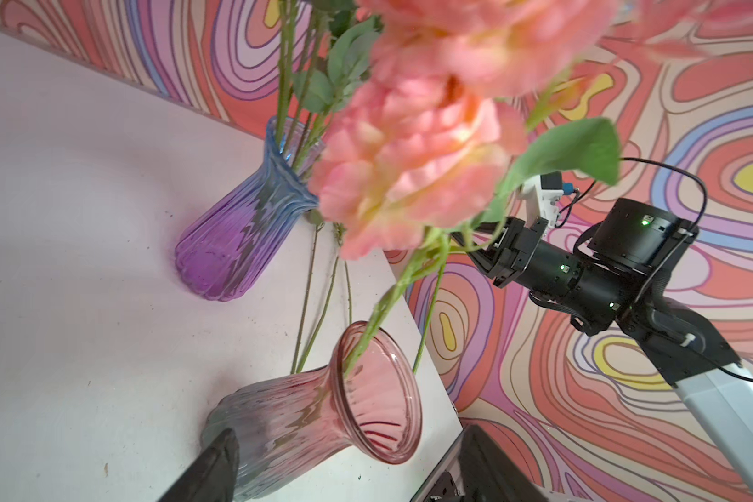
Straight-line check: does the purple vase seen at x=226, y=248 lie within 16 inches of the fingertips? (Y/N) Y
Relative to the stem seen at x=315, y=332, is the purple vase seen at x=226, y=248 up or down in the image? Up
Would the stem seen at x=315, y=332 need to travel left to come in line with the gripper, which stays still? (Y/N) N
